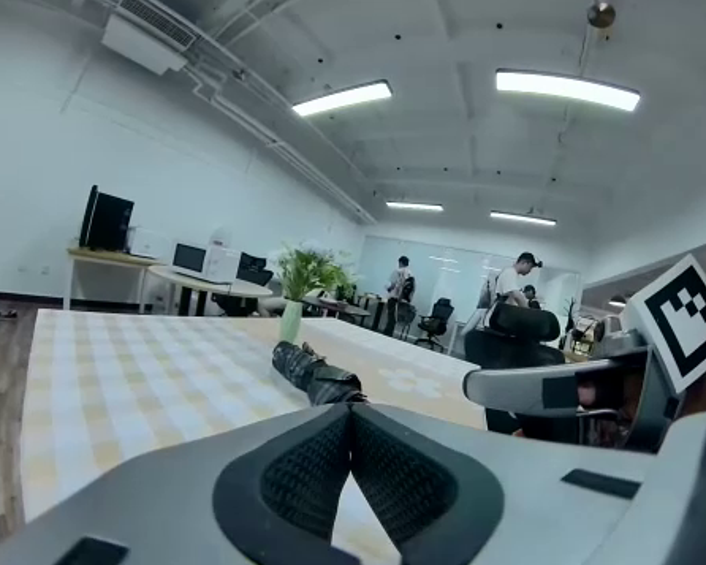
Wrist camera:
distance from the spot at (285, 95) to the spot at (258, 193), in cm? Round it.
It comes to 126 centimeters.
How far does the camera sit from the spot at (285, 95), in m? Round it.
Roughly 2.42 meters from the viewpoint.
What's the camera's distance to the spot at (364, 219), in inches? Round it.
I'd say 185 inches.
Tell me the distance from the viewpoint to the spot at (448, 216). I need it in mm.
4112 millimeters.
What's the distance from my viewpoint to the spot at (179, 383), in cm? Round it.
It's roughly 24 centimeters from the lens.
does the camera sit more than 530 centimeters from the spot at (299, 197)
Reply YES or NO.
NO.
